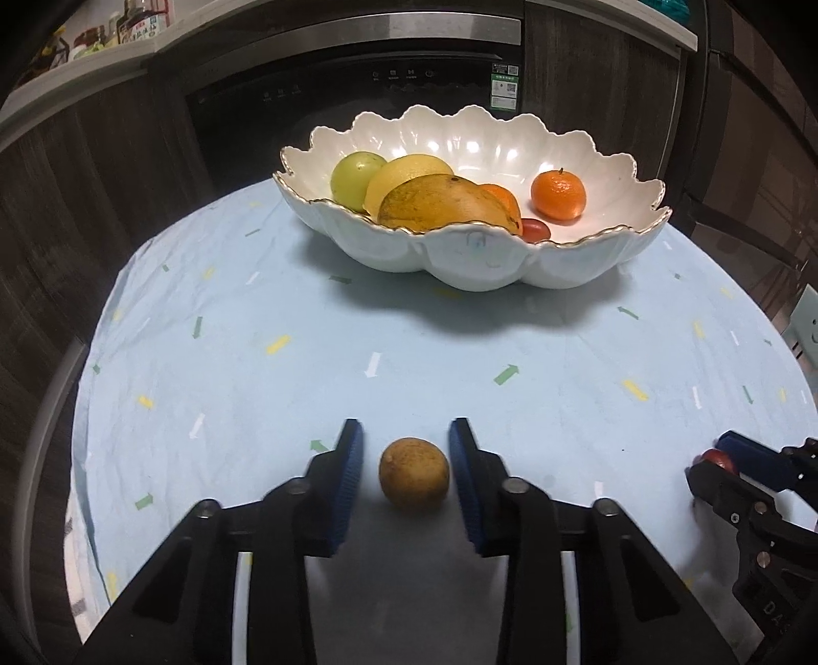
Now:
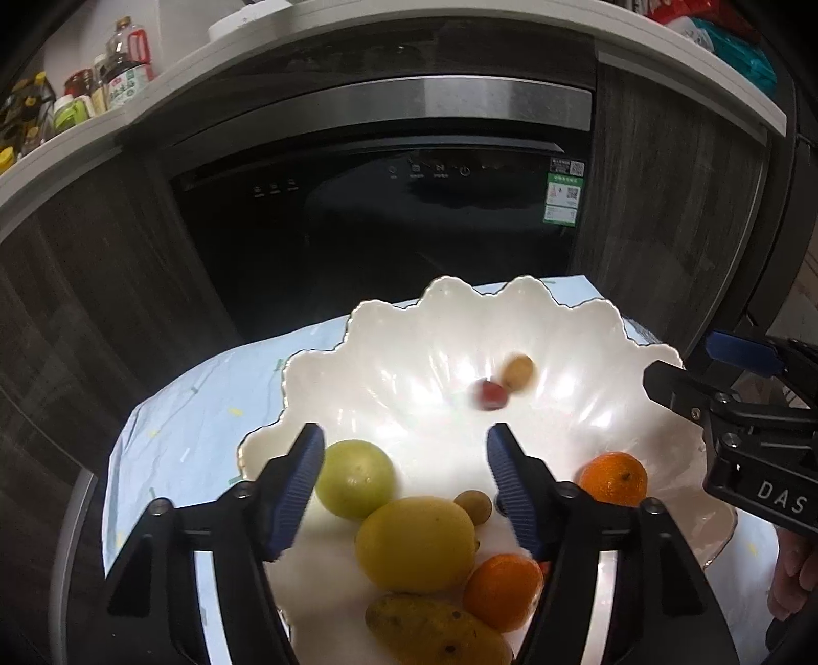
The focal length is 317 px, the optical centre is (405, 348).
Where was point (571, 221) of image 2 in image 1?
[512, 108]
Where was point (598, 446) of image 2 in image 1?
hidden
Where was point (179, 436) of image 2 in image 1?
[198, 230]
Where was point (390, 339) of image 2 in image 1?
[382, 131]
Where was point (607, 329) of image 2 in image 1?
[533, 128]
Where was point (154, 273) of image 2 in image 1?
[163, 172]
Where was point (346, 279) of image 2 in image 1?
hidden
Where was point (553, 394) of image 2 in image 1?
[502, 169]
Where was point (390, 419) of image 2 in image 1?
hidden
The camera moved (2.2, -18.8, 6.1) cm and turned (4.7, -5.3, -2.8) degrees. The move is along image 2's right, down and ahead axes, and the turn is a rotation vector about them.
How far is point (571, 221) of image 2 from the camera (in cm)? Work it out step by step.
In image 1: (512, 108)
Lens distortion: too large to triangulate
Depth by eye ≈ 33.0 cm
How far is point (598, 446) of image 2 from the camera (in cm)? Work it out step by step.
In image 1: hidden, so can't triangulate
Depth by eye ≈ 18.7 cm
